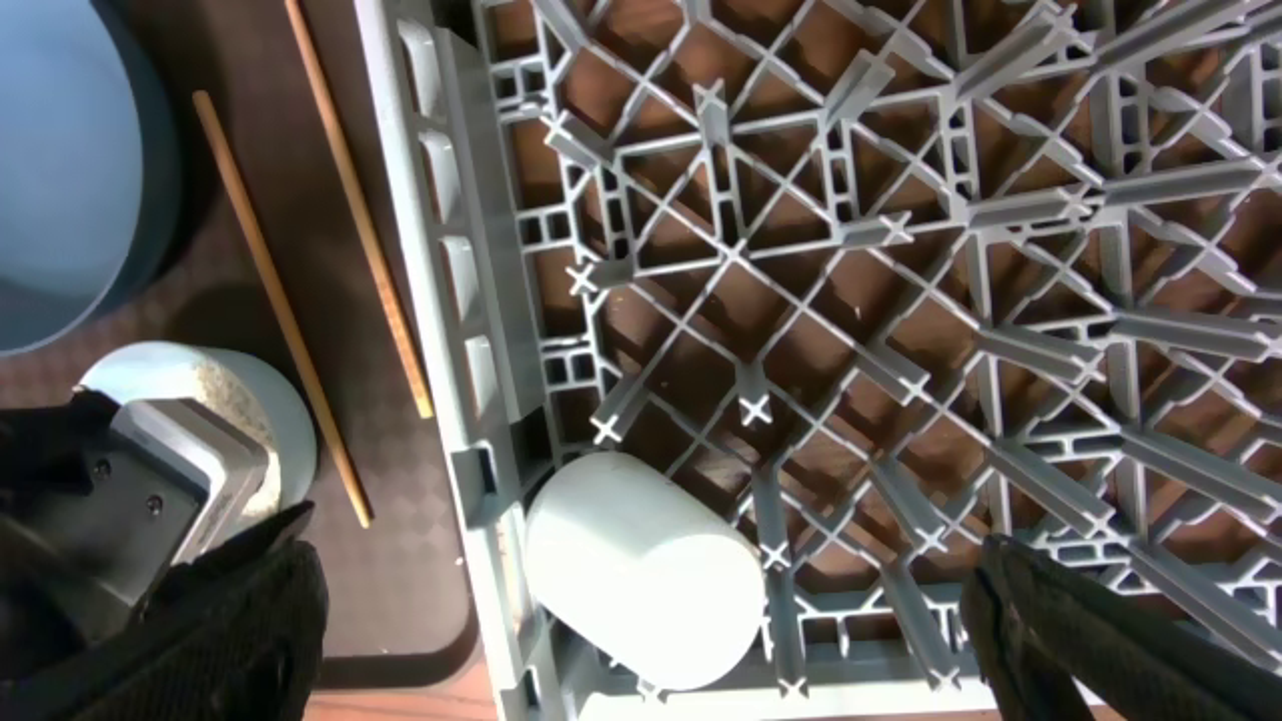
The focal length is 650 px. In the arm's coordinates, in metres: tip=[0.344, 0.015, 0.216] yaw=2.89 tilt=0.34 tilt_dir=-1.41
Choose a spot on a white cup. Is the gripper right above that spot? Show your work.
White cup: at (642, 571)
Going straight down, the gripper lands at: (701, 376)
Error right in the picture: about -0.014 m
Error up in the picture: about -0.049 m
Picture right, in the arm's axes = (cos(yaw), sin(yaw)) = (cos(2.89), sin(2.89)) = (-0.969, 0.249)
Picture up, in the arm's axes = (-sin(yaw), cos(yaw)) = (-0.249, -0.969)
Move = error right * picture right + error up * picture up = -0.014 * (-0.969, 0.249) + (-0.049) * (-0.249, -0.969) = (0.026, 0.044) m
New position = tip + move = (0.344, 0.015) + (0.026, 0.044) = (0.370, 0.059) m
Distance to move = sqrt(0.026^2 + 0.044^2) = 0.051 m
Lined up (within 0.02 m)? 0.051 >= 0.02, so no
